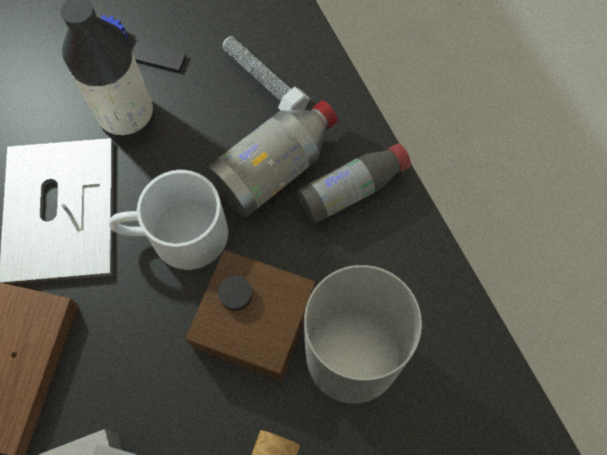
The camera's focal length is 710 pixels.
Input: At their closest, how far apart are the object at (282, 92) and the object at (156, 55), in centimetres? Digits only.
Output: 4.7
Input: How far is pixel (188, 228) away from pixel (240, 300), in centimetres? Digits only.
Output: 12.7
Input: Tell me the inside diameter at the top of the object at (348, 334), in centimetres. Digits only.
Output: 9.7
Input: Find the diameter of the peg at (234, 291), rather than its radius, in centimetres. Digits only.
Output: 3.4
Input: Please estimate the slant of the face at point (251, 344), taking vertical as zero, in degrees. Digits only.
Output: 90
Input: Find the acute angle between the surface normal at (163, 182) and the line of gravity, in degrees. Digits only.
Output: 89
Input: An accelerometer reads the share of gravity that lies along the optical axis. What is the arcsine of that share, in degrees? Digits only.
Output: 69
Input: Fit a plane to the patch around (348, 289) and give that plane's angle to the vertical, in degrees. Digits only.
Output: 0
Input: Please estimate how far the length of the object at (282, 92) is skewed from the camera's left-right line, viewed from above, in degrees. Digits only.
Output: 46
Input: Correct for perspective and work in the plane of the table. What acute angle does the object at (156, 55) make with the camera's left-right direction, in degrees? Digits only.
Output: 16
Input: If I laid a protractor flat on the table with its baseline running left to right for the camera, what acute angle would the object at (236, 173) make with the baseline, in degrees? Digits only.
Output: 42
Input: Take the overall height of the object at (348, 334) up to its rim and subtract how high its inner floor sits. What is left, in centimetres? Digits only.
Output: 14.7
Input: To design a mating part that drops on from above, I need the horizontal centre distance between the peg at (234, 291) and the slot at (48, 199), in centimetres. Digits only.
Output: 24.9
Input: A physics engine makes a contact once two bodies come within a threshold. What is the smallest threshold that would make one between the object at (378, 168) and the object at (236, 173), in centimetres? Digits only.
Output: 1.3
